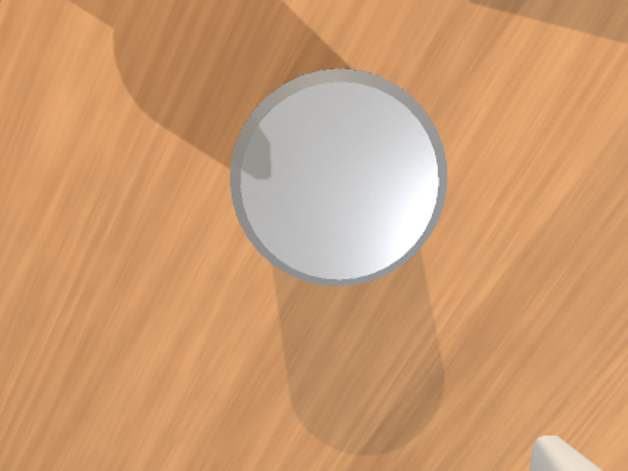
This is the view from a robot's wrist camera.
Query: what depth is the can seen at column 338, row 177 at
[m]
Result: around 0.188 m
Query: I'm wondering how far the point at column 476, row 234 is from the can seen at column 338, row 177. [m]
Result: around 0.146 m
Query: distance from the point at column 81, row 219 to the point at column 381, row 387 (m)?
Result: around 0.192 m
